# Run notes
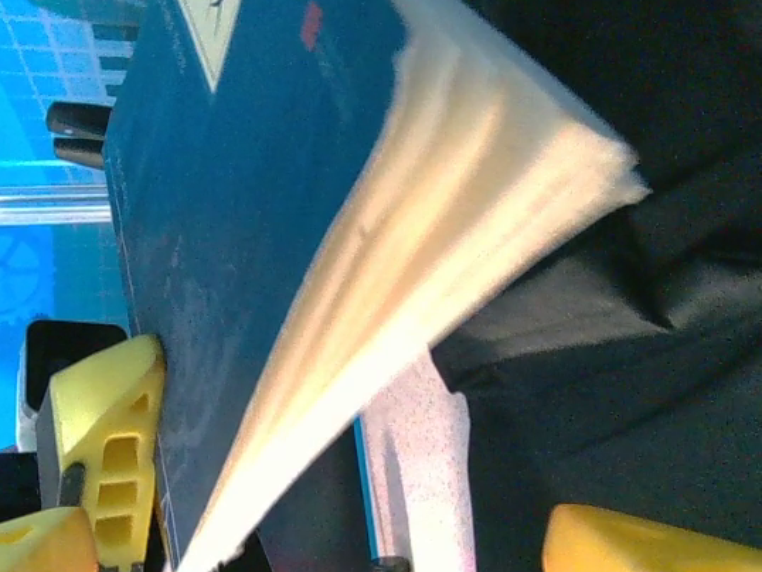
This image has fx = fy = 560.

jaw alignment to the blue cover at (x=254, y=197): Left 1.2 cm, then up 5.0 cm.
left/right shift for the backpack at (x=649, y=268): Right 11.1 cm.
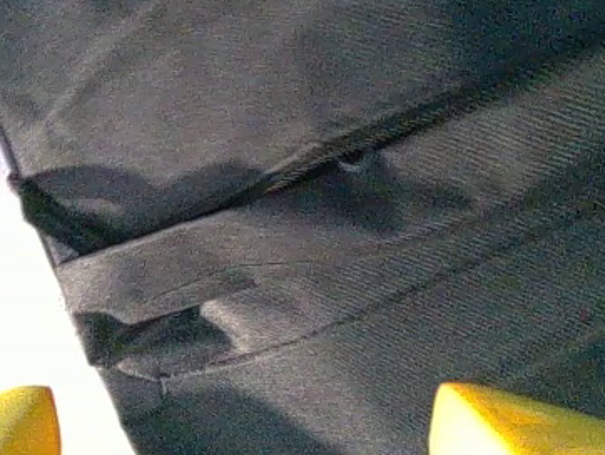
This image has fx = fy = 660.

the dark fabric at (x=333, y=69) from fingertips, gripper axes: Right 2.2 cm, then up 2.4 cm, then forward 8.8 cm.
